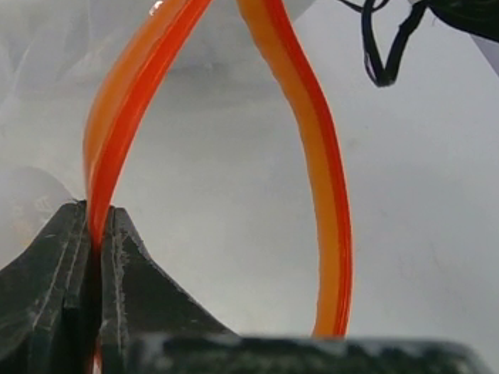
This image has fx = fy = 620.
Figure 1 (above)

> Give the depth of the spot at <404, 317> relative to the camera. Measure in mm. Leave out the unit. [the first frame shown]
574
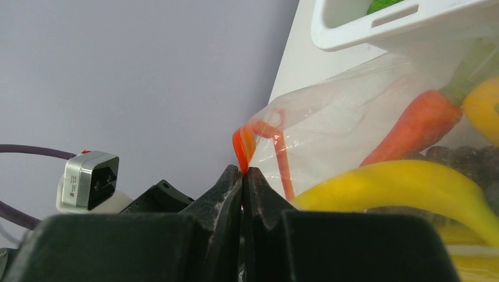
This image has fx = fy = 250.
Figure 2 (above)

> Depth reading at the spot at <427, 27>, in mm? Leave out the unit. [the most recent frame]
210
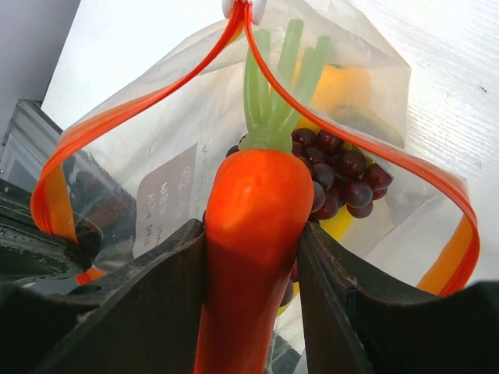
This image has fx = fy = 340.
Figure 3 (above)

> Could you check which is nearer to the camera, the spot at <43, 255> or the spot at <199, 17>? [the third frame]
spot at <43, 255>
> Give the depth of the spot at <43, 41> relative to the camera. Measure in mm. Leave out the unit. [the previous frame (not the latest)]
472
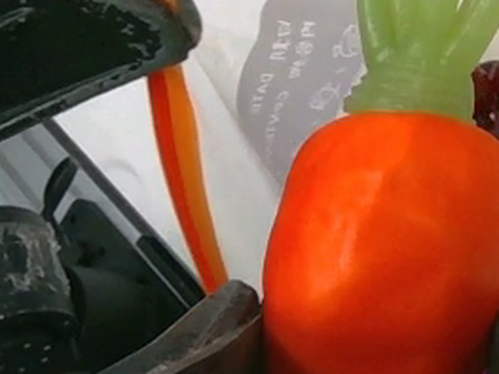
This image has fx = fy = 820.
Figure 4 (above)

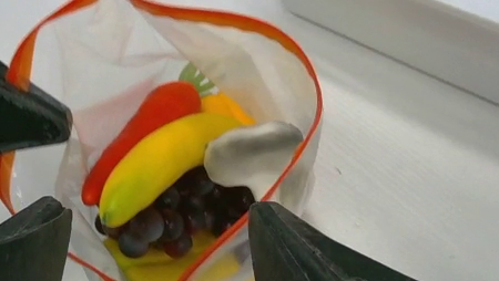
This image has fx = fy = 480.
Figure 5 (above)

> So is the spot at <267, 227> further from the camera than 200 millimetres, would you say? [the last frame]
No.
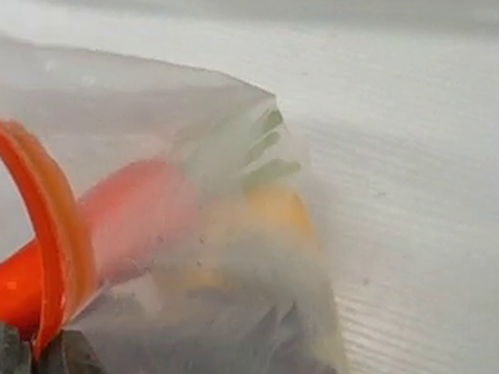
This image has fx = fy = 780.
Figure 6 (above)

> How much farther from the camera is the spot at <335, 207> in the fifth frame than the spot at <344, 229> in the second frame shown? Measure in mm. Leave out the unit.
398
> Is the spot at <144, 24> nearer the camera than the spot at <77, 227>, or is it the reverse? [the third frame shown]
spot at <77, 227>
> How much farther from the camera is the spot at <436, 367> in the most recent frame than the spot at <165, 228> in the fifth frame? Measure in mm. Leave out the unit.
71
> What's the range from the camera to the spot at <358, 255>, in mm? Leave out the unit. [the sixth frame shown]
423
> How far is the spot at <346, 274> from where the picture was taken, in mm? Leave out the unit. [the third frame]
85
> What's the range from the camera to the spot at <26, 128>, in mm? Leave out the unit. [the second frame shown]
500
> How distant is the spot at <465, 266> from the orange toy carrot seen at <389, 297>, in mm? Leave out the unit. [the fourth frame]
12
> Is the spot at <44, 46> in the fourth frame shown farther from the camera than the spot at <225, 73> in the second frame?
No.
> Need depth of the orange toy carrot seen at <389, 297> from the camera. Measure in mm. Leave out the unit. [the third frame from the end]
118
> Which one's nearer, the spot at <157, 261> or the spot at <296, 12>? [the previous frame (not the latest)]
spot at <157, 261>
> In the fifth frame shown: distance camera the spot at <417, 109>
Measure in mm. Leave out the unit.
458
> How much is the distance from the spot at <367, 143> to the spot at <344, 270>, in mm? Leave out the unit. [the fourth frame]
20
